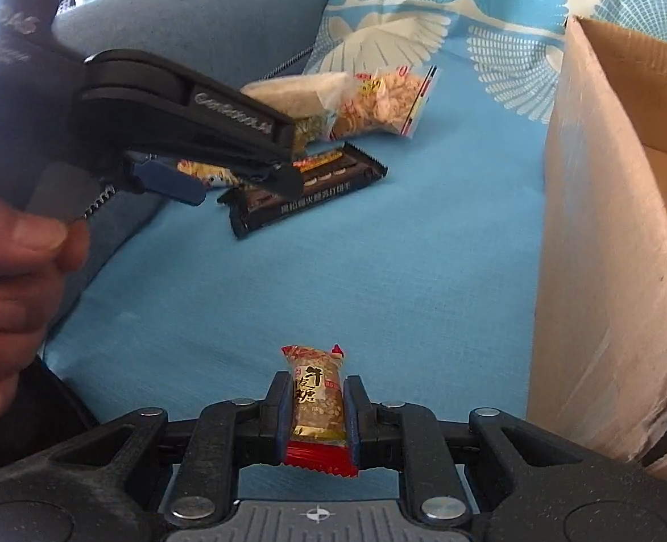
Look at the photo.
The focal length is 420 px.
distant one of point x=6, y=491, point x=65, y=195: point x=65, y=195
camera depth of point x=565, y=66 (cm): 24.8
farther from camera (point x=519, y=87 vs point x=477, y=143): point x=519, y=87
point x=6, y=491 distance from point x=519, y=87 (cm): 52.5
